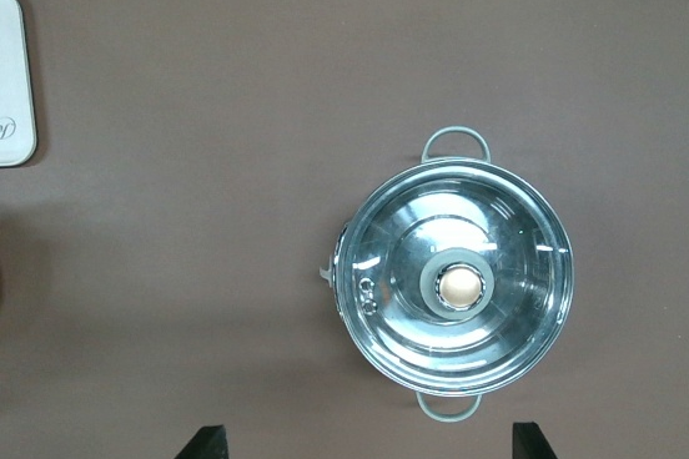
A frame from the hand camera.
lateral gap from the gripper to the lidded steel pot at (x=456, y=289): Right: 6.2 cm.
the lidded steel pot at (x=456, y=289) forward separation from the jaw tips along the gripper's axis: 27.4 cm.
